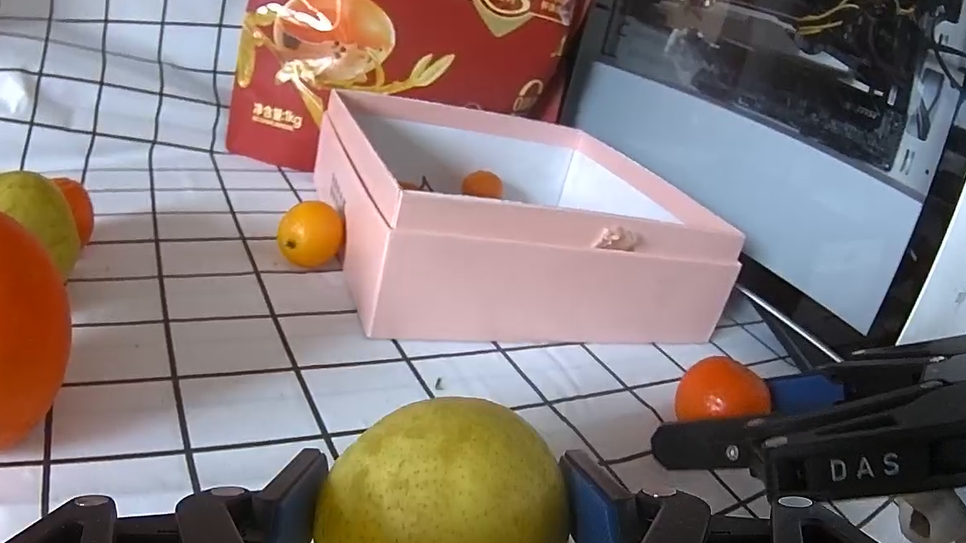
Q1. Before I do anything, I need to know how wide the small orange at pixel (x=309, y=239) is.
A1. The small orange at pixel (x=309, y=239): about 3.3 cm.

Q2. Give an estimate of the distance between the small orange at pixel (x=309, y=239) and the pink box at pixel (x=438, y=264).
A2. About 7.7 cm.

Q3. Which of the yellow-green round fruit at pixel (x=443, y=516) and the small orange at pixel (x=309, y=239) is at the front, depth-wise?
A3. The yellow-green round fruit is nearer.

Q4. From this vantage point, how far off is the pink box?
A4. Looks like 25.7 cm.

